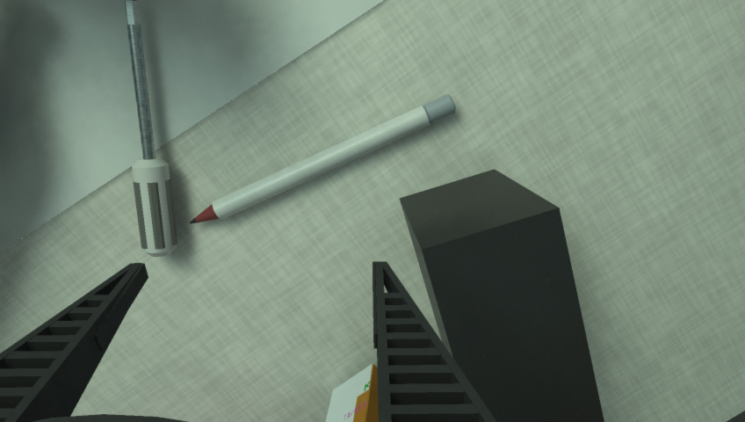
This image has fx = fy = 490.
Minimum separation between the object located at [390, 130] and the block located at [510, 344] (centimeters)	2.8 cm
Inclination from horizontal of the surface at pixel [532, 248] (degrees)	0 deg
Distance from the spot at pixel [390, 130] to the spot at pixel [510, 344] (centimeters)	10.9 cm
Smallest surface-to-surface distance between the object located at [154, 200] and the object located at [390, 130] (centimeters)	0.7 cm
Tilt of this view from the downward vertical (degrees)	15 deg
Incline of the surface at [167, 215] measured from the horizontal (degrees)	51 deg
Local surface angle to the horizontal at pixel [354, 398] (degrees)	90 deg
